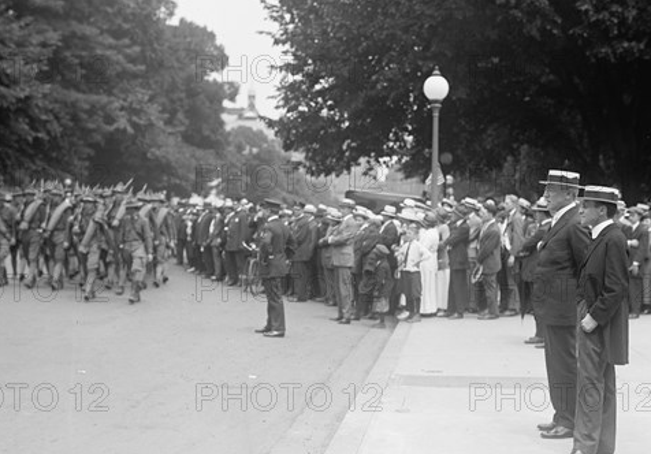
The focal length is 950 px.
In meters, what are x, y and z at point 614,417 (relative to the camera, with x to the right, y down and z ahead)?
(2.14, 1.41, 7.01)

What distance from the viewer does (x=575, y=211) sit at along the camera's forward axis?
7.83 meters

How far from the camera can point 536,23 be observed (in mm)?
23719

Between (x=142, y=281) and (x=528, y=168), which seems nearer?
(x=142, y=281)

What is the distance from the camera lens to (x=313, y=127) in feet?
102

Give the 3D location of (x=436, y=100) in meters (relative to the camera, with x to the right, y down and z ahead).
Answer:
(2.18, -2.48, 18.57)

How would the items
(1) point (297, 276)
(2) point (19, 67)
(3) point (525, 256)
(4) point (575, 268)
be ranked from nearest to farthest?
(4) point (575, 268)
(3) point (525, 256)
(1) point (297, 276)
(2) point (19, 67)

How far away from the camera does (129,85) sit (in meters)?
45.6

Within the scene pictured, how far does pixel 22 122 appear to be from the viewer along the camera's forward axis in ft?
119

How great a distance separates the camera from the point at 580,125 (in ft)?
109

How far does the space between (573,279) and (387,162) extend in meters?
25.8

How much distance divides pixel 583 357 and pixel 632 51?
1852 centimetres

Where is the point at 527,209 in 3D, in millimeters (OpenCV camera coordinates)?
(3891, -330, 18265)

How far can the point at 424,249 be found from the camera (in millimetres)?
16258

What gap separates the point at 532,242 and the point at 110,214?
32.5 ft

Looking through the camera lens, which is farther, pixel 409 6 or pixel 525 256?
pixel 409 6

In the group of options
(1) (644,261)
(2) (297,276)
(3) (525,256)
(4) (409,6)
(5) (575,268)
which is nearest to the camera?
(5) (575,268)

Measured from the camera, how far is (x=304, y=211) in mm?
21003

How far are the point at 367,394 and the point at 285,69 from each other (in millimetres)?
22792

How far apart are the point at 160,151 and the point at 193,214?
20.3m

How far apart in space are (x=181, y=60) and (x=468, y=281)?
42.9 meters

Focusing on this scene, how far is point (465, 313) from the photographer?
17.1 m

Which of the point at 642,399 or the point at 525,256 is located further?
the point at 525,256
